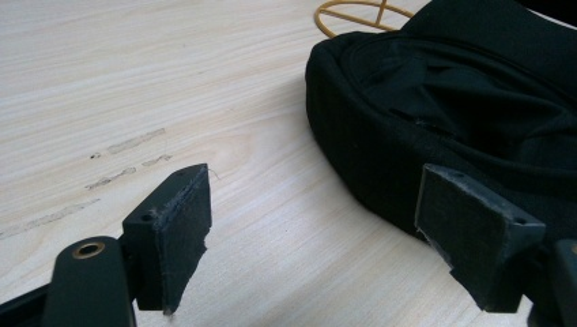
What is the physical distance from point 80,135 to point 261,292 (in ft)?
0.541

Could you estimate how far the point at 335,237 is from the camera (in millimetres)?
175

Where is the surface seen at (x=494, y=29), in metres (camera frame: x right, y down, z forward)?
(0.182, -0.117, 0.256)

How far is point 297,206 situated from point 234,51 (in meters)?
0.194

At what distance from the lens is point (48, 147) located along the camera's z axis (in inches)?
7.60

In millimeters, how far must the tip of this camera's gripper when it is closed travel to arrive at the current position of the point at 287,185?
85

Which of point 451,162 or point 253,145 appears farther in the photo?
point 253,145

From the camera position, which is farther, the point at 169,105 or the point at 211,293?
the point at 169,105

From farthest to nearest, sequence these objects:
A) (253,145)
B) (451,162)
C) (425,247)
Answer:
(253,145) → (425,247) → (451,162)

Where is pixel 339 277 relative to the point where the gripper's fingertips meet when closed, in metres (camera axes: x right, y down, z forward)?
(0.018, 0.055, 0.047)

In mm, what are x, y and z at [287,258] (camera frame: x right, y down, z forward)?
(0, 53, 163)

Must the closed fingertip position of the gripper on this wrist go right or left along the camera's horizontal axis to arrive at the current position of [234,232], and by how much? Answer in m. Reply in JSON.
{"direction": "left", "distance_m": 0.041}

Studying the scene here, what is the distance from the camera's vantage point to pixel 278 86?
0.271 m

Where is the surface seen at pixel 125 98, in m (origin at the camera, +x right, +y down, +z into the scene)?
(-0.129, -0.051, 0.235)

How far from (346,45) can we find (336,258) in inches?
6.64

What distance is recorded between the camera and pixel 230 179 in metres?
0.194

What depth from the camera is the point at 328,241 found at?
17.3 centimetres

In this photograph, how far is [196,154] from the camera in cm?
20.5

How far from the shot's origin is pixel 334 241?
17.3cm

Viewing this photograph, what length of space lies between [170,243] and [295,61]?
0.881ft

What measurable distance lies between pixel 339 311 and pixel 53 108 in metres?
0.242

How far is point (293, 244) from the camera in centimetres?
16.9

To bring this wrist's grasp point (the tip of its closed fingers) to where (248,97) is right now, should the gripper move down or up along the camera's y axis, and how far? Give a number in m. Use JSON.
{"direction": "up", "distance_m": 0.063}

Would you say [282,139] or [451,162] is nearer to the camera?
[451,162]

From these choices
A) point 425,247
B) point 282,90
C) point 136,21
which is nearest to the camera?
point 425,247

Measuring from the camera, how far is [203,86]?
257mm

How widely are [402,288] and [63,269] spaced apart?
155mm
